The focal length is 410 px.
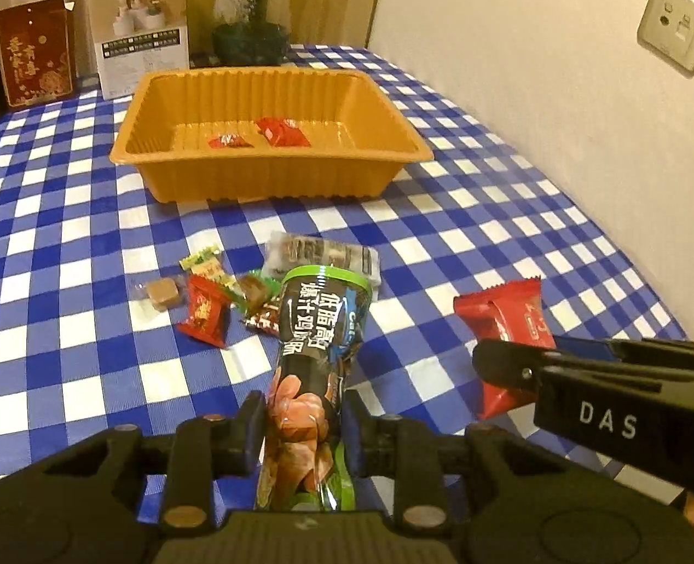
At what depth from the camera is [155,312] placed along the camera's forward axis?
26.1cm

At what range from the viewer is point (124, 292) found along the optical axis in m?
0.266

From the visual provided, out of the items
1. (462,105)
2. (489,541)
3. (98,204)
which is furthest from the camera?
(462,105)

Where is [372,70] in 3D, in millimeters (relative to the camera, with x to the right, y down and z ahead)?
(54, -379, 662)

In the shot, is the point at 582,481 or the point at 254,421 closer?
the point at 582,481

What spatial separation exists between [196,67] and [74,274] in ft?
1.504

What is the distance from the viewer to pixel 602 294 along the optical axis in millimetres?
371

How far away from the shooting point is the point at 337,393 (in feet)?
0.490

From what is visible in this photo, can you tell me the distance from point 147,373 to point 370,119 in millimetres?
350

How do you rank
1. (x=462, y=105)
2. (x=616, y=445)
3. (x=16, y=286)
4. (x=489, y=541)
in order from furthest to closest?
(x=462, y=105)
(x=16, y=286)
(x=616, y=445)
(x=489, y=541)

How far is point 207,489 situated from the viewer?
65 millimetres

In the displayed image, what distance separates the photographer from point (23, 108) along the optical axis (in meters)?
0.418

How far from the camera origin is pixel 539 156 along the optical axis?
1.702 feet

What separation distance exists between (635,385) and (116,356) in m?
0.272

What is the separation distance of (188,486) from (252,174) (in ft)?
0.972

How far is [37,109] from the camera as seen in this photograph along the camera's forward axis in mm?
428

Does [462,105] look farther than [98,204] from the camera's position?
Yes

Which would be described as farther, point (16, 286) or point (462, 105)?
point (462, 105)

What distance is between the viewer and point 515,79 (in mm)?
509

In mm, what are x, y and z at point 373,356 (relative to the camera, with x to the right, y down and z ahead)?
(18, 50, 270)

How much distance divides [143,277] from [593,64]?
1.822ft

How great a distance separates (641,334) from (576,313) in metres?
0.097

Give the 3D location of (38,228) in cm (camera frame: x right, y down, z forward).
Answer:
(-27.4, -5.3, 28.7)
